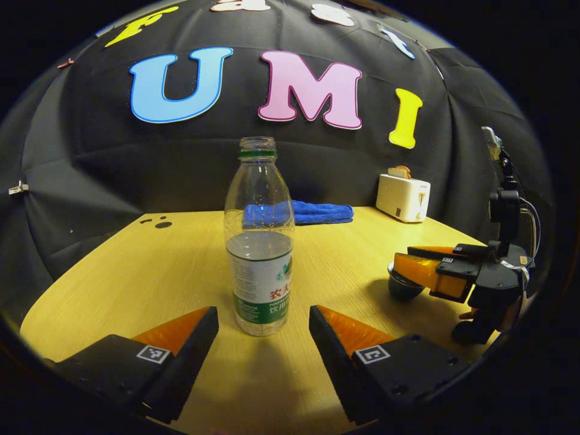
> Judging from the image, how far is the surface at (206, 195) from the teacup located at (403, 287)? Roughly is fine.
555 millimeters
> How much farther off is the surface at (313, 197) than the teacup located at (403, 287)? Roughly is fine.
424 millimeters
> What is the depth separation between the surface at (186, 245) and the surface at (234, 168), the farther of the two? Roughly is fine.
157 millimeters
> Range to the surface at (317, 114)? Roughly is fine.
508 millimeters
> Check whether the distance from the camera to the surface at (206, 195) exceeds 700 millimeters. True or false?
False
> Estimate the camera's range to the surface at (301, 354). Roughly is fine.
158 millimeters
